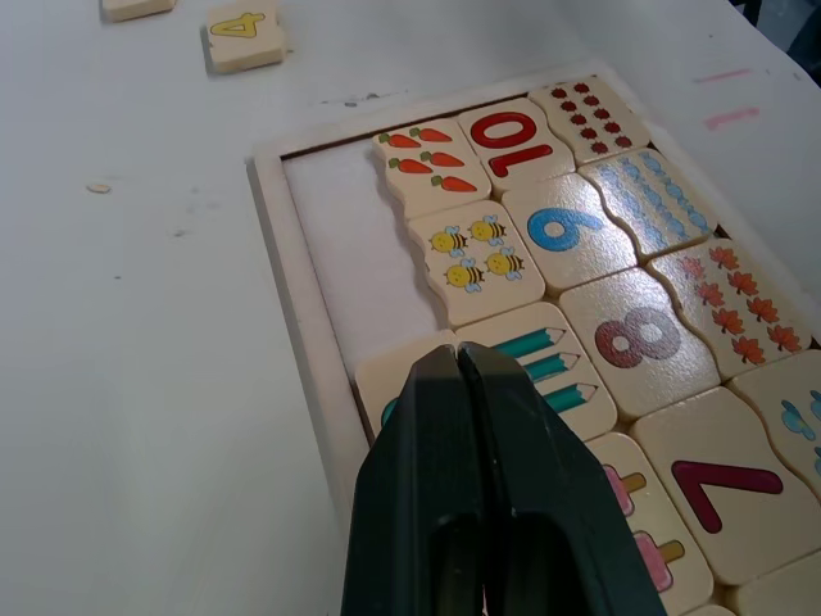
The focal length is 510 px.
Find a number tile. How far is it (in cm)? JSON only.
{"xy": [651, 362], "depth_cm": 12.1}
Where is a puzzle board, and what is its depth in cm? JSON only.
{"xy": [357, 295], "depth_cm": 13.5}
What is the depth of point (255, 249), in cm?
14.4
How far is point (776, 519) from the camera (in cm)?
10.4
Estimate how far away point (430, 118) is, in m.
0.168
